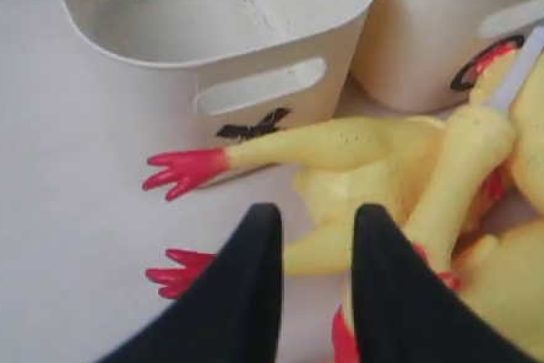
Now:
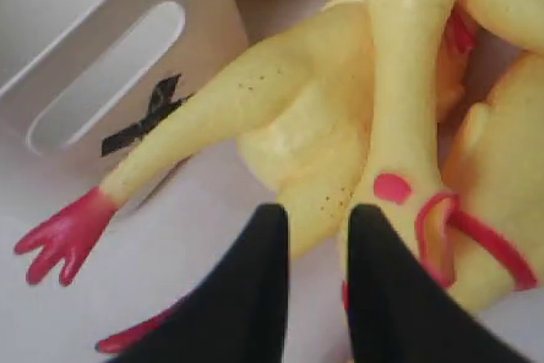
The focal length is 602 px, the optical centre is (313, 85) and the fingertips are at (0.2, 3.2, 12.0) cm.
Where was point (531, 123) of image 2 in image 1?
[526, 264]
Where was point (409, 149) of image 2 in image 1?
[437, 235]
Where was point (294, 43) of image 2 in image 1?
[385, 129]
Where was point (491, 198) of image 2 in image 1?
[476, 300]
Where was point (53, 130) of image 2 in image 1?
[209, 101]
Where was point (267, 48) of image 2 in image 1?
[367, 122]
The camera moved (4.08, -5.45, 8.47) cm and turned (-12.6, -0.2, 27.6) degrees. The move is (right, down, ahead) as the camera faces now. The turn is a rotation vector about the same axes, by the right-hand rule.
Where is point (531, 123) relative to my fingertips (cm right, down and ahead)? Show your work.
Same point in image 1: (526, 264)
Lens distortion: small
Without the rotation = (526, 264) rotated by (12.6, 0.2, -27.6) degrees = (551, 16)
Disparity in y = 16 - 123 = -107 px
Pixels from centre = 16 - 85 = -69 px
Depth = (focal length · move down - pixels from centre · move ahead) / disparity = (602 · (-5.45) - (-69) · 8.47) / (-107) = (-3280.9 - (-584.43)) / (-107) = -2696.47 / (-107) = 25.2 cm
Right of the camera = (x - centre x) · depth / focal length = (531 - 313) · 25.2 / 602 = 9.1 cm
Down from the camera = (y - centre y) · depth / focal length = (123 - 85) · 25.2 / 602 = 1.6 cm
Offset = (right, down, depth) - fingertips = (9.1, 1.6, 25.2) - (0.2, 3.2, 12.0) = (8.9, -1.6, 13.2) cm
Between the fingers? no
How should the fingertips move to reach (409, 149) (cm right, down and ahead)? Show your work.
Same point in image 1: (437, 235)
Lens distortion: small
Without the rotation = (437, 235) rotated by (12.6, 0.2, -27.6) degrees = (460, 32)
Disparity in y = 32 - 149 = -117 px
Pixels from centre = 32 - 85 = -53 px
Depth = (focal length · move down - pixels from centre · move ahead) / disparity = (602 · (-5.45) - (-53) · 8.47) / (-117) = (-3280.9 - (-448.91)) / (-117) = -2831.99 / (-117) = 24.2 cm
Right of the camera = (x - centre x) · depth / focal length = (409 - 313) · 24.2 / 602 = 3.9 cm
Down from the camera = (y - centre y) · depth / focal length = (149 - 85) · 24.2 / 602 = 2.6 cm
Offset = (right, down, depth) - fingertips = (3.9, 2.6, 24.2) - (0.2, 3.2, 12.0) = (3.7, -0.6, 12.2) cm
Between the fingers? no
